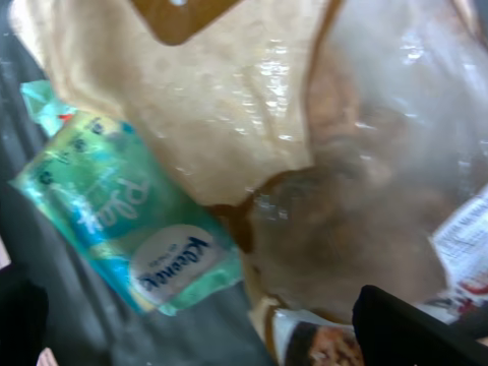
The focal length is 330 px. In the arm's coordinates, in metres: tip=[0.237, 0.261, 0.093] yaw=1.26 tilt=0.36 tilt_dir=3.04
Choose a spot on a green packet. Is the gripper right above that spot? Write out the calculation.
Green packet: pixel (154, 244)
Going straight down, the gripper lands at: (200, 266)
Error right in the picture ≈ -0.016 m
Error up in the picture ≈ 0.008 m
Picture right, in the arm's axes = (cos(yaw), sin(yaw)) = (cos(1.26), sin(1.26)) = (0.306, 0.952)
Picture up, in the arm's axes = (-sin(yaw), cos(yaw)) = (-0.952, 0.306)
Move = error right × picture right + error up × picture up = -0.016 × (0.306, 0.952) + 0.008 × (-0.952, 0.306) = (-0.013, -0.013) m
Goal = tip + move = (0.237, 0.261) + (-0.013, -0.013) = (0.224, 0.248) m
Distance to move = √((-0.013)² + (-0.013)²) = 0.018 m
Lined up (within 0.02 m)? 0.018 < 0.02, so yes
